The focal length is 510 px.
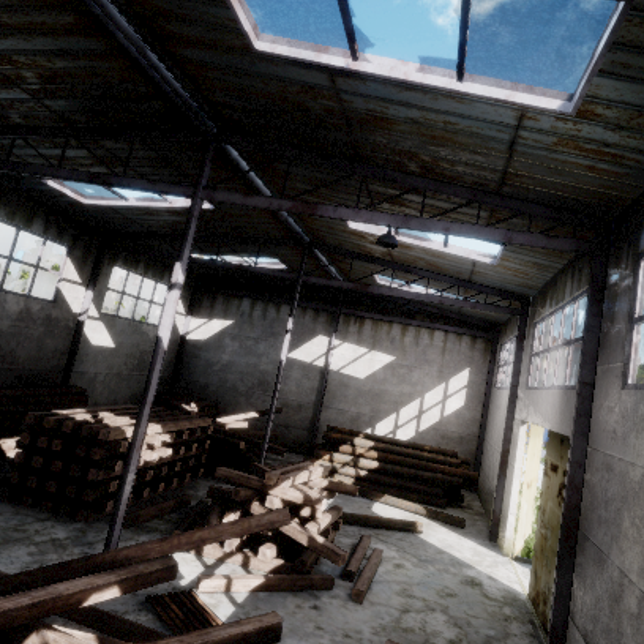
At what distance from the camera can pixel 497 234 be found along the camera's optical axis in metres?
9.04

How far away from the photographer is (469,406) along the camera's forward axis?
23.9 meters

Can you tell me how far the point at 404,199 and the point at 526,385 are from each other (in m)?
7.42

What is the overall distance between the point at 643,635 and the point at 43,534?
1088cm

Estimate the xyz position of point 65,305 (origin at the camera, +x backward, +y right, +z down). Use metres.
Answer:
(-19.11, -9.04, -0.66)

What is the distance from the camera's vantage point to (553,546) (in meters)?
10.2

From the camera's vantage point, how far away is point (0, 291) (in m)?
16.5

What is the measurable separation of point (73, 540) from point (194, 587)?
10.00 feet

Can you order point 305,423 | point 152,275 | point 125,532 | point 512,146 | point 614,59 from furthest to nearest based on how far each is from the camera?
point 305,423
point 152,275
point 125,532
point 512,146
point 614,59

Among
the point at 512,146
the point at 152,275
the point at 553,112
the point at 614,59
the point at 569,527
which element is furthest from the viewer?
the point at 152,275

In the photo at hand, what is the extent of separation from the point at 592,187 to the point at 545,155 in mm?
1154

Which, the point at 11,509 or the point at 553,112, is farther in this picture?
the point at 11,509

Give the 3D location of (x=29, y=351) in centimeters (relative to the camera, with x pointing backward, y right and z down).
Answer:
(-1797, -959, 90)

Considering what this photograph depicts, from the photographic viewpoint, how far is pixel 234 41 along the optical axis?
7.07m

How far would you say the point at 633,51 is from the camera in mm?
4698

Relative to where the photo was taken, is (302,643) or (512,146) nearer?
(512,146)

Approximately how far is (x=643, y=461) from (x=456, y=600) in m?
6.56

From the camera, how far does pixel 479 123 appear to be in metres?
7.00

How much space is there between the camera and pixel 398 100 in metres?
7.11

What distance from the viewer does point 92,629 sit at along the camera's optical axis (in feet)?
24.4

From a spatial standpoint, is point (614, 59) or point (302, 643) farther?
point (302, 643)

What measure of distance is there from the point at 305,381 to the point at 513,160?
1930 cm

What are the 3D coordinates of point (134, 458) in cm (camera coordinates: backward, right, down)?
(-1006, -344, 252)
